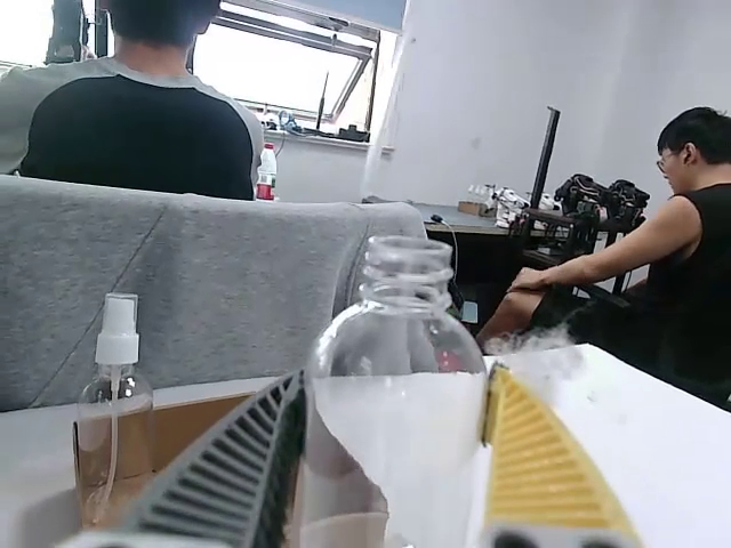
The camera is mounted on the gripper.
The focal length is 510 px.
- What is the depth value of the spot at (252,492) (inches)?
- ~3.4 in
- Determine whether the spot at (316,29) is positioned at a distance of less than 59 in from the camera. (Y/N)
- N
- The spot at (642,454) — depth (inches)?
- ~19.3 in
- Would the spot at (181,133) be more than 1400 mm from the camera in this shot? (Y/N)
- N
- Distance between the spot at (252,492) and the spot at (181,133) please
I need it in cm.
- ~73.9 cm
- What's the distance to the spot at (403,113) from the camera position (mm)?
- ~2832 mm
